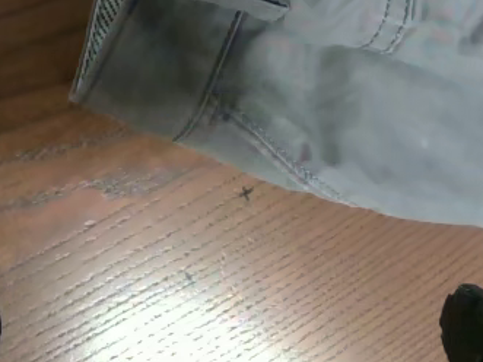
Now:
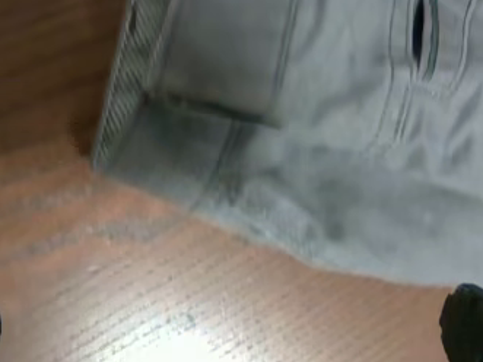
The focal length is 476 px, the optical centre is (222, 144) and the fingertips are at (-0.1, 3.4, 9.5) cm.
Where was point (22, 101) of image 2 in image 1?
[14, 46]
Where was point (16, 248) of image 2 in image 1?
[9, 200]
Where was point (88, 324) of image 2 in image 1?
[83, 279]
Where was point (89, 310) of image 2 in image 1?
[84, 264]
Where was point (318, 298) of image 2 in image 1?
[320, 260]
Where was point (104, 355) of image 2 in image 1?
[99, 311]
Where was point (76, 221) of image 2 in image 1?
[71, 174]
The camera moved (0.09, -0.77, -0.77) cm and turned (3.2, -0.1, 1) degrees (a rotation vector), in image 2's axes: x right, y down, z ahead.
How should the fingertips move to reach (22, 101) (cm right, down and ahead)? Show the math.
Same point in image 1: (14, 46)
Lens distortion: small
With the camera's turn undone = (14, 46) rotated by (-3.2, 0.1, -1) degrees = (16, 77)
Disparity in y = 77 - 101 = -24 px
Pixels from centre = 77 - 144 = -67 px
Depth = (focal length * move down - pixels from centre * move ahead) / disparity = (476 * (-0.77) - (-67) * (-0.77)) / (-24) = (-366.52 - 51.59) / (-24) = -418.11 / (-24) = 17.4 cm
Right of the camera = (x - centre x) * depth / focal length = (22 - 222) * 17.4 / 476 = -7.3 cm
Down from the camera = (y - centre y) * depth / focal length = (101 - 144) * 17.4 / 476 = -1.6 cm
From the fingertips = (right, down, depth) - fingertips = (-7.3, -1.6, 17.4) - (-0.1, 3.4, 9.5) = (-7.2, -5.0, 7.9) cm
Between the fingers? no
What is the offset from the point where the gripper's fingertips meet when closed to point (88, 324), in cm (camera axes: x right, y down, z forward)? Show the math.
Same point in image 1: (83, 279)
Lens distortion: small, but the parallax is too slight for a reliable depth
Depth ~ 17.1 cm
Right of the camera = (x - centre x) * depth / focal length = (88 - 222) * 17.1 / 476 = -4.8 cm
Down from the camera = (y - centre y) * depth / focal length = (324 - 144) * 17.1 / 476 = 6.5 cm
From the fingertips = (right, down, depth) - fingertips = (-4.8, 6.5, 17.1) - (-0.1, 3.4, 9.5) = (-4.7, 3.1, 7.6) cm
Between the fingers? no
